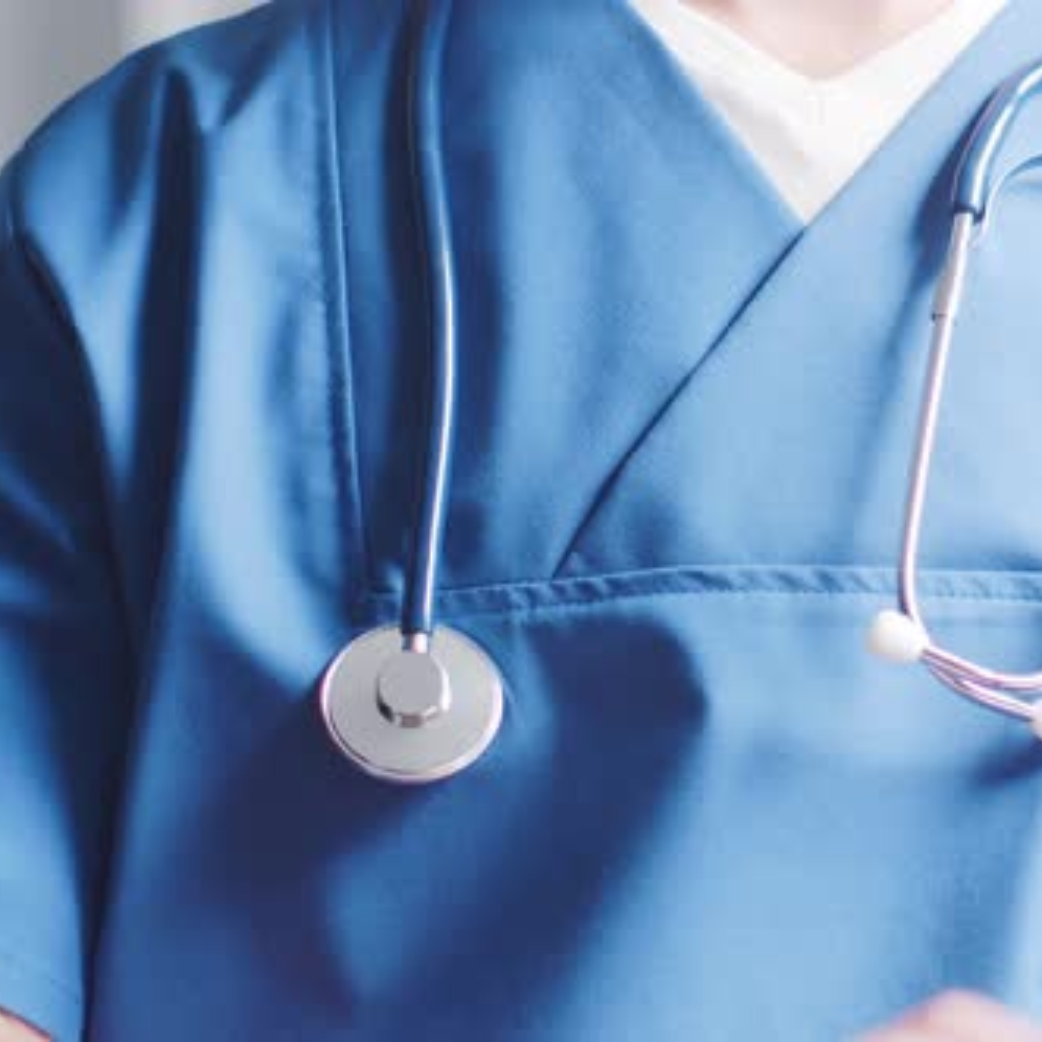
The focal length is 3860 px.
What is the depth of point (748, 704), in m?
0.962
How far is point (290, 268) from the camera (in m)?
1.016
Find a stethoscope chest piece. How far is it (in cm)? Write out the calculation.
Position in the image: (412, 704)
Edge pixels: (318, 701), (503, 707)
Size in pixels = sqrt((503 - 318)^2 + (707 - 701)^2) = 185 px
True size ≈ 4.6 cm
Distance from the camera = focal length * true size / size in pixels = 3860 * 4.6 / 185 = 96.0 cm
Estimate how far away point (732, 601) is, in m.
0.970
